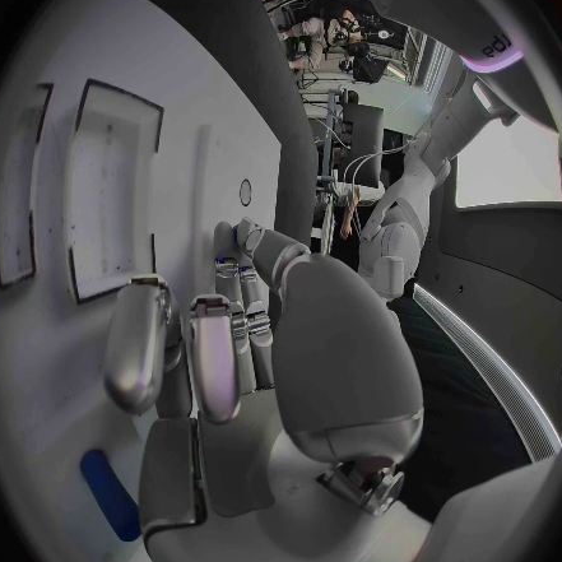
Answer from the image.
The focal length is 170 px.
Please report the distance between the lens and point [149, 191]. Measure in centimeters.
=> Approx. 6.5 cm
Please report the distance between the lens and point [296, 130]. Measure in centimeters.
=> Approx. 31.0 cm
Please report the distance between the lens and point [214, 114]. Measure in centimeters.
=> Approx. 10.8 cm
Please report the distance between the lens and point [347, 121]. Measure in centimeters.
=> Approx. 117.2 cm
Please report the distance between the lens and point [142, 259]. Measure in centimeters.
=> Approx. 6.8 cm
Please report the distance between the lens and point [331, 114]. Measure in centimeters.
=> Approx. 113.5 cm
